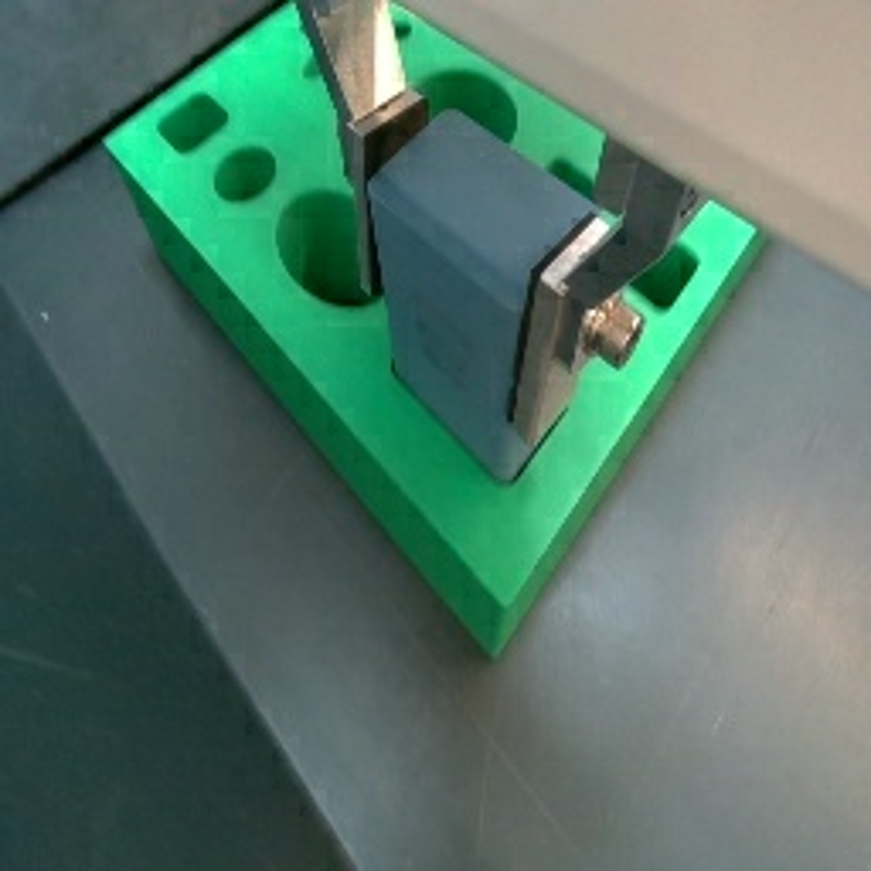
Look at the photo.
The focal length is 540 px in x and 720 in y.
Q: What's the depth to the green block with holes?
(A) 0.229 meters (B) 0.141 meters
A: (A) 0.229 meters
